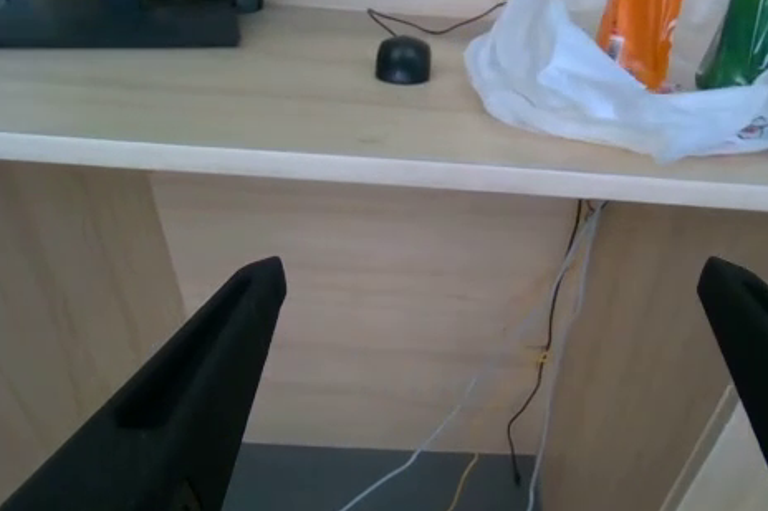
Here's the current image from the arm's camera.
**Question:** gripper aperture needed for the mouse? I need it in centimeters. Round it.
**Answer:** Roughly 5 cm

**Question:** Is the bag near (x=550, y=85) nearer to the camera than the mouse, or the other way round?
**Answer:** The bag

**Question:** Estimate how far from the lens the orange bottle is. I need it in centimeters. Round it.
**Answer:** Roughly 45 cm

